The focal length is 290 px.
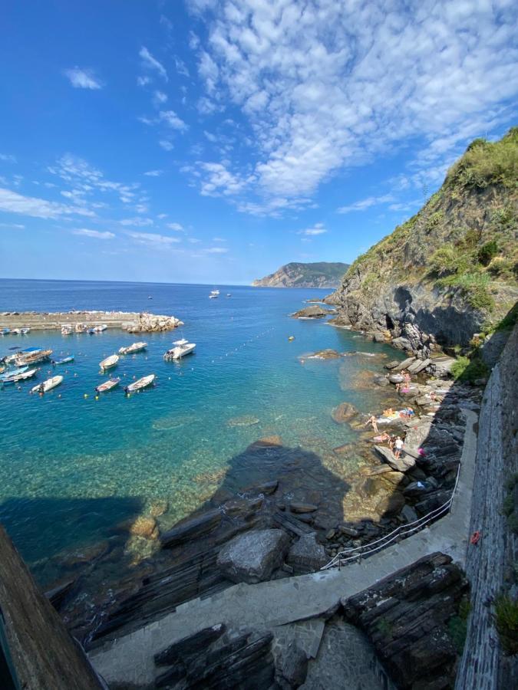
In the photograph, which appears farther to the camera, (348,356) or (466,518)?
(348,356)

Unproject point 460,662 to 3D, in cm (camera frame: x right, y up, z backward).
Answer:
(473, -745, -670)

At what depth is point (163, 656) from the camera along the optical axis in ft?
24.8

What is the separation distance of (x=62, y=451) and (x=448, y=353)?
132 feet

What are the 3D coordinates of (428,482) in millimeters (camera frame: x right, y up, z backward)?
(8937, -7258, -15055)

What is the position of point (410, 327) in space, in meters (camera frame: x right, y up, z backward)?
(22.24, 2.54, -42.03)

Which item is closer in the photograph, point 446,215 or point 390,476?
point 390,476

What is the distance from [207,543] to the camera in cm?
1281

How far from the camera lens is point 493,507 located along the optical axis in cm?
849

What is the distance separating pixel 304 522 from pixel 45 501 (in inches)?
562

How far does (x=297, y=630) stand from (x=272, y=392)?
22.3m

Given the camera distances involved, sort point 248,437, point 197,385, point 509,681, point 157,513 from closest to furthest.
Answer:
point 509,681, point 157,513, point 248,437, point 197,385

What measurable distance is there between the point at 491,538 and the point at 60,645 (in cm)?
1023

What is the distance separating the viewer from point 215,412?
25.9 metres

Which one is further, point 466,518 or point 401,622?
point 466,518

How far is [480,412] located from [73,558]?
24.6 metres

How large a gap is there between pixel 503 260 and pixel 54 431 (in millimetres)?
44699

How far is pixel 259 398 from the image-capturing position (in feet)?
94.4

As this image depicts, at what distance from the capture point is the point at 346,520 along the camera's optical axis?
13867mm

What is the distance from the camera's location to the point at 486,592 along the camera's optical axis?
22.1ft

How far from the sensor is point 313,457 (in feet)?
62.3

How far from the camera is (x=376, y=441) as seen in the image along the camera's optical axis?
20109 mm

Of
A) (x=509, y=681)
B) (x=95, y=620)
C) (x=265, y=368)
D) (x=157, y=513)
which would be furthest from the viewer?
(x=265, y=368)
